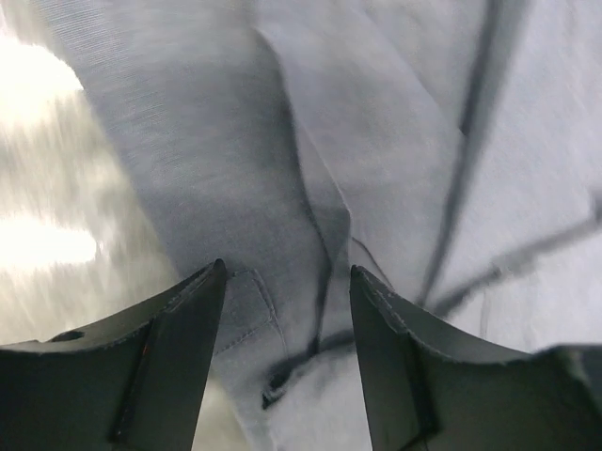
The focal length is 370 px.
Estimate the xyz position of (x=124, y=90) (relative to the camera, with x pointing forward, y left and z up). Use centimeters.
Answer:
(12.1, 5.8, 4.6)

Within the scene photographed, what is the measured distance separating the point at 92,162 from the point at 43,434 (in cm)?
9.4

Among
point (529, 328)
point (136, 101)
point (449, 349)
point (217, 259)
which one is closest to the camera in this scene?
point (449, 349)

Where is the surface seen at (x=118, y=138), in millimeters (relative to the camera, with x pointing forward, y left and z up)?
(125, 62, 31)

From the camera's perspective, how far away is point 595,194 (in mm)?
173

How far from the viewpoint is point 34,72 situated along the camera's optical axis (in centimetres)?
11.2

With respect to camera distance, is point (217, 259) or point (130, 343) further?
point (217, 259)

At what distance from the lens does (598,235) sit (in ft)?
0.595

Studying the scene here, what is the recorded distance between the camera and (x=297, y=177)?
147mm

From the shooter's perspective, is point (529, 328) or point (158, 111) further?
point (529, 328)

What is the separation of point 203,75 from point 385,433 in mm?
124

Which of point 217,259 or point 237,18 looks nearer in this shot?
point 237,18

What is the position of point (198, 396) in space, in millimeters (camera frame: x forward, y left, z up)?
(121, 33, -56)

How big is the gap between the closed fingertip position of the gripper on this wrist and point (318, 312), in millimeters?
27

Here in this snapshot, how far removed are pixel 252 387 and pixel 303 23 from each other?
152 millimetres

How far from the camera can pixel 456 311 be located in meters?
0.175

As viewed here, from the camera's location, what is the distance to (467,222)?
160mm

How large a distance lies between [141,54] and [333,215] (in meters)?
0.089

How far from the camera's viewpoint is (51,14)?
0.109 metres

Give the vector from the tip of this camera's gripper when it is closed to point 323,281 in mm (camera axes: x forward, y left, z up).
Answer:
(9, -16, -5)

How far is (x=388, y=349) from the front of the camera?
0.087 metres

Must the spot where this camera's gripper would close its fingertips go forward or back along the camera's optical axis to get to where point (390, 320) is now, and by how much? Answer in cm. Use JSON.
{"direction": "back", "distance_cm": 6.0}

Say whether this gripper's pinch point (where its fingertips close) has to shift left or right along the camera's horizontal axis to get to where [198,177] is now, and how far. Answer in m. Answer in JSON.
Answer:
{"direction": "left", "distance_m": 0.032}

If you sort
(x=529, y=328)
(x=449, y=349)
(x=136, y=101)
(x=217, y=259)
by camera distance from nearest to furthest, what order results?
(x=449, y=349)
(x=136, y=101)
(x=217, y=259)
(x=529, y=328)

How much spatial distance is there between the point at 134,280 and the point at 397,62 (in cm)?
13.2

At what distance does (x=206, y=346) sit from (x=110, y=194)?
0.208 feet

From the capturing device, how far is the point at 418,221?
0.157 m
